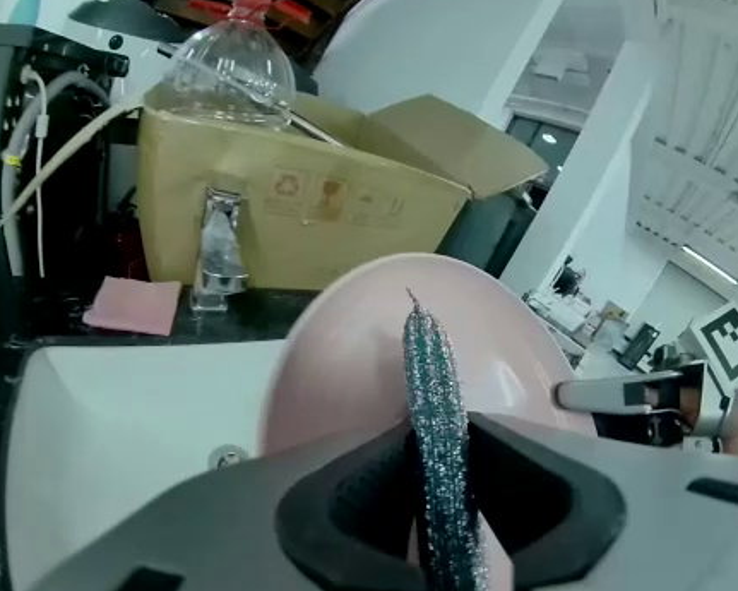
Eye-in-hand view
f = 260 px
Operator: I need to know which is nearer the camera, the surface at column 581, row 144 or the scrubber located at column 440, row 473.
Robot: The scrubber located at column 440, row 473 is nearer.
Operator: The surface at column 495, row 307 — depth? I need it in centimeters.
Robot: Around 19.6 centimeters.
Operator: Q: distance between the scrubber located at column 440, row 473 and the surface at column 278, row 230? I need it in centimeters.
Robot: 37.7 centimeters
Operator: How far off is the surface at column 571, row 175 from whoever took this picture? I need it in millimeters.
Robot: It's 1045 millimeters away.
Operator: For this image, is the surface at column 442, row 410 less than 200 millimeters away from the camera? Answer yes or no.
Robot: Yes.
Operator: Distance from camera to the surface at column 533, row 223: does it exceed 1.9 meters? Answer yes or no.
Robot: No.
